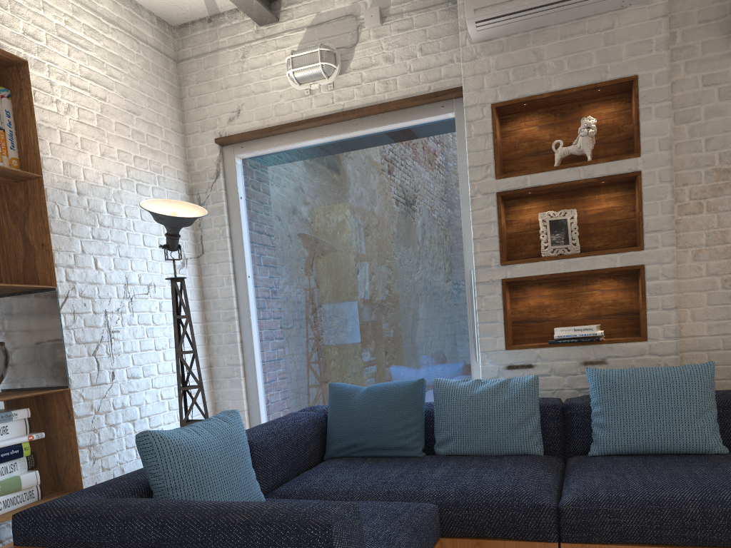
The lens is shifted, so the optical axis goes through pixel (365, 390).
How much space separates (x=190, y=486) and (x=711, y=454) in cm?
209

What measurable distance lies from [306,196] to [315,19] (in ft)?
3.21

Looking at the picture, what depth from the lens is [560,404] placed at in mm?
2988

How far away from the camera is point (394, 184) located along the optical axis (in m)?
3.65

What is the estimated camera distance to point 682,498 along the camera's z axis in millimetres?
2142

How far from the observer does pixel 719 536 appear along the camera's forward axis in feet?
6.76

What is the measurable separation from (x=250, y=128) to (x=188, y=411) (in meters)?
1.81

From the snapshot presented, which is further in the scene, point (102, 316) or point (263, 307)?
point (263, 307)

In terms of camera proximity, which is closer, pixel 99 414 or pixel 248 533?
pixel 248 533

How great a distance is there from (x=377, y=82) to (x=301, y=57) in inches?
17.4

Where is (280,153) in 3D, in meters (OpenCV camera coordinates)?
(-0.52, -1.47, 3.86)

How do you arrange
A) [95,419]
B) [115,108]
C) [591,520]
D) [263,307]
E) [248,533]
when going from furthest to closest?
[263,307], [115,108], [95,419], [591,520], [248,533]

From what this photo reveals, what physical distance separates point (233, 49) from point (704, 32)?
2580mm

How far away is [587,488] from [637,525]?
0.23 metres

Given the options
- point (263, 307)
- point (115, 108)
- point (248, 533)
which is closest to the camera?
point (248, 533)

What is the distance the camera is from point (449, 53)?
132 inches

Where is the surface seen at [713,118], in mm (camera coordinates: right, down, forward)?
(1670, -1305, 2986)

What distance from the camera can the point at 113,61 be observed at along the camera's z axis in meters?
3.38

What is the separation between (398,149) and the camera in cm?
361

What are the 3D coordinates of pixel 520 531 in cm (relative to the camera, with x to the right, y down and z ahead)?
(57, 52, 229)

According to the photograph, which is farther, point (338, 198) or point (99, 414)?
point (338, 198)

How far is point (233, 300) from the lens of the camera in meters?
3.99

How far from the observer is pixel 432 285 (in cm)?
364
